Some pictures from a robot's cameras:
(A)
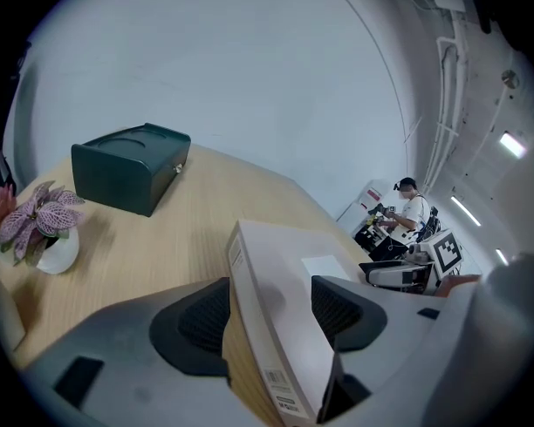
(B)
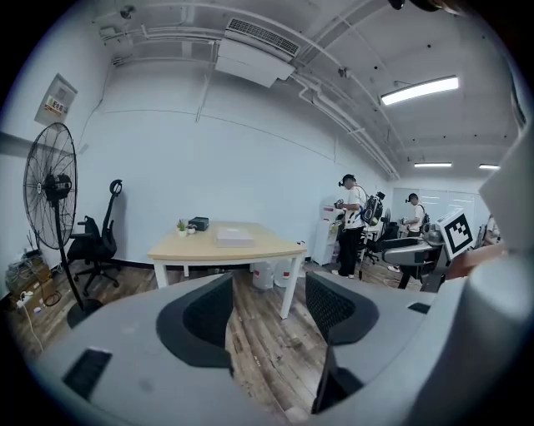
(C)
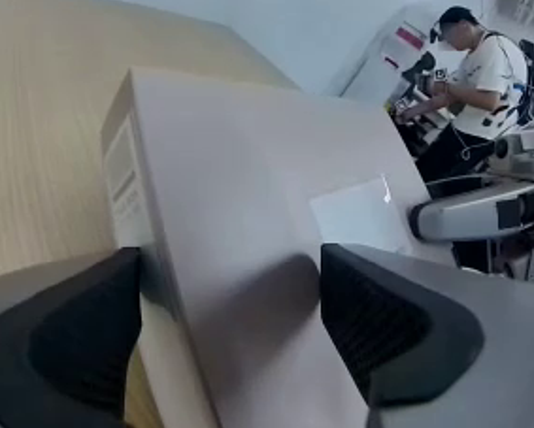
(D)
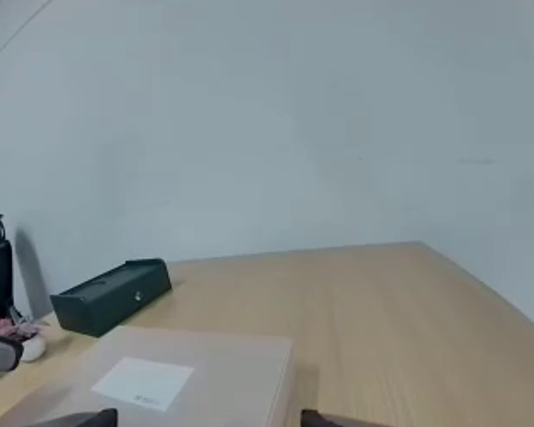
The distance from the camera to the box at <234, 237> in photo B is 77.6 cm.
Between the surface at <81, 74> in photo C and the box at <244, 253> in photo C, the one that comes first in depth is the box at <244, 253> in photo C.
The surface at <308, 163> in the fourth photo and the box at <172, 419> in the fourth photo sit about 77.4 cm from each other.
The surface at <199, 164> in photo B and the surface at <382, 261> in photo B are 425.7 cm apart.
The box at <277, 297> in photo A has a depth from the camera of 10.4 cm.
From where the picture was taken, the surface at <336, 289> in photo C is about 9.3 cm away.
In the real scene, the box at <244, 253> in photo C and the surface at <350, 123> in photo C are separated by 9.1 cm, point to point.
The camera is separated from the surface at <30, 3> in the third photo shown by 30.3 cm.
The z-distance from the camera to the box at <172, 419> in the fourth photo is 13.7 cm.
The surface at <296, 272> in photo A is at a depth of 13.8 cm.
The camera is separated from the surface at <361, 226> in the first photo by 163.9 cm.
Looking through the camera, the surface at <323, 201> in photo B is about 234.0 cm away.
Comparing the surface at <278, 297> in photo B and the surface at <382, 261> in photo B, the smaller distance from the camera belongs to the surface at <278, 297> in photo B.
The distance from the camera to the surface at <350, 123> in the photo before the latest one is 14.3 cm.
